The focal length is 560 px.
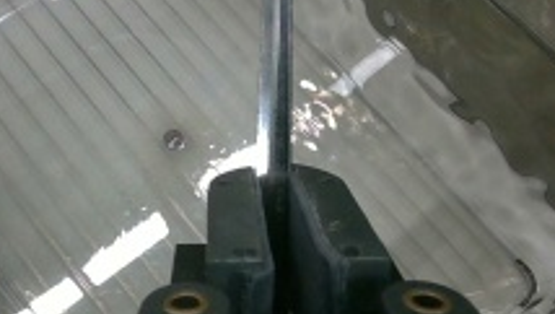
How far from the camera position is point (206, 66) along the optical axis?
0.225 m

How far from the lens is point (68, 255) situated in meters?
0.184

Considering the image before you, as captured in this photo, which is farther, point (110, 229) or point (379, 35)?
point (379, 35)

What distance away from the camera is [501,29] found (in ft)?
0.555

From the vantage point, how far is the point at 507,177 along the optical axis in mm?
204

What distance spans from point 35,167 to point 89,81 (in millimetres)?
40

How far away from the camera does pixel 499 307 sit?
21.1 centimetres

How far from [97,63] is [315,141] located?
9.0 centimetres

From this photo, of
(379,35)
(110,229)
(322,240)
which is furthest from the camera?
(379,35)

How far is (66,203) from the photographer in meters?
0.191

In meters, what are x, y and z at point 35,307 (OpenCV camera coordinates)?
(-0.079, 0.049, 0.175)

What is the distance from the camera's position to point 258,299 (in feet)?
0.251

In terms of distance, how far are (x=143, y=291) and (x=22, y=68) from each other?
0.321 ft

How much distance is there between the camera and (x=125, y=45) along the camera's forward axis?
22.1 cm

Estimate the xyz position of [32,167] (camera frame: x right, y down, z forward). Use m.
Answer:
(-0.088, 0.004, 0.193)

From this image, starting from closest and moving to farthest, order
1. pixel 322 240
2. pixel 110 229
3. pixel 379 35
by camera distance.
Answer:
pixel 322 240, pixel 110 229, pixel 379 35

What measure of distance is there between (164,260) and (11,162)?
0.066m

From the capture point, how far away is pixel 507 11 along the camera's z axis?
16.5cm

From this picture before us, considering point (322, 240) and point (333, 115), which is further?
point (333, 115)

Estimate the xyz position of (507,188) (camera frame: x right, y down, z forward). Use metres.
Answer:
(0.081, 0.011, 0.208)

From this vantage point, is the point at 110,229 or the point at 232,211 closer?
the point at 232,211

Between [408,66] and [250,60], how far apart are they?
62 mm

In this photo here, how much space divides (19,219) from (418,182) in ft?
0.488
